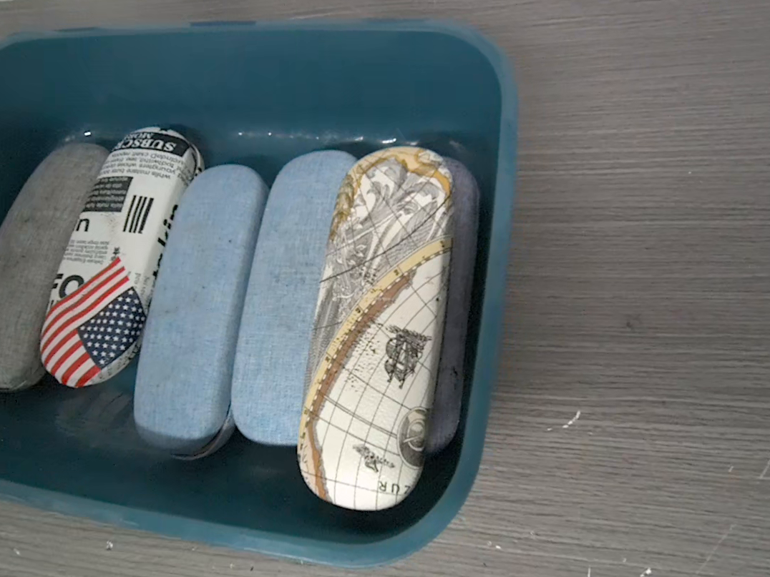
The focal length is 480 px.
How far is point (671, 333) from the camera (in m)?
0.256
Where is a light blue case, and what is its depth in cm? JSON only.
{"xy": [182, 397], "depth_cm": 24.9}
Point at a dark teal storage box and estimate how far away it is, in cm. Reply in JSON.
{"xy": [287, 88], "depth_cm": 29.3}
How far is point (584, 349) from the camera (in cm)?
26.2
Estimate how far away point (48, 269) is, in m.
0.290
